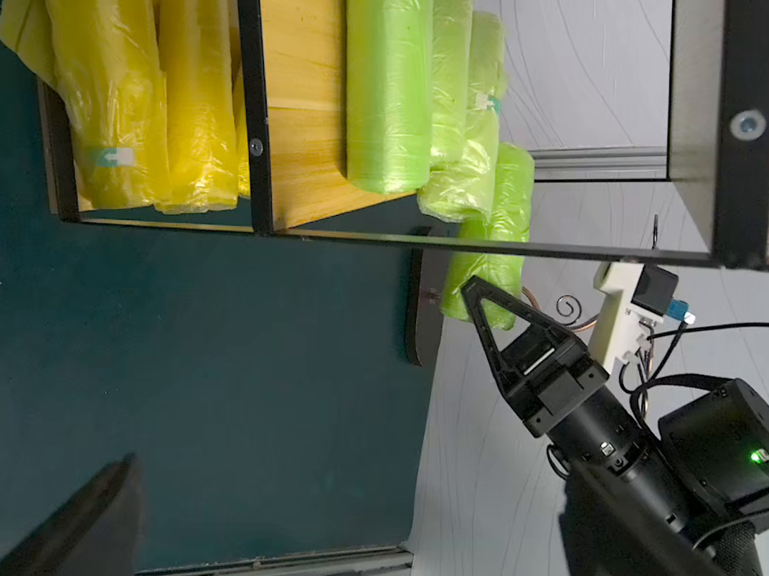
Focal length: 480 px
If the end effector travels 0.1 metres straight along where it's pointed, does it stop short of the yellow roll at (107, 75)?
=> Yes.
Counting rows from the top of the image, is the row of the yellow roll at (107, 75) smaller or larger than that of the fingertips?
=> Smaller.
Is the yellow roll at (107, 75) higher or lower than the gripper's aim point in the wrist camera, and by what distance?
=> 0.036 metres up.
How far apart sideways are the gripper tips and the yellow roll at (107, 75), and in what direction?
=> 0.132 metres to the left.
